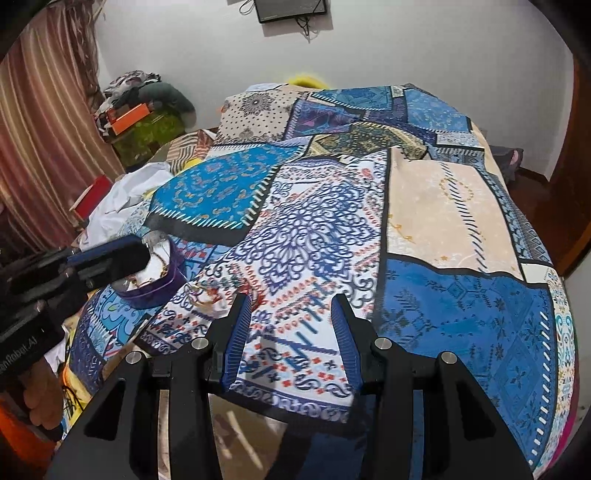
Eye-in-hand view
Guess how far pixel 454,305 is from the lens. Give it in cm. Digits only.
13.1
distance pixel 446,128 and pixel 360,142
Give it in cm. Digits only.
31.1
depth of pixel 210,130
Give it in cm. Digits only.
94.9
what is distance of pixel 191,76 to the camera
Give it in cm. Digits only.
121.9
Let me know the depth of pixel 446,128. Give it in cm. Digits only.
44.6
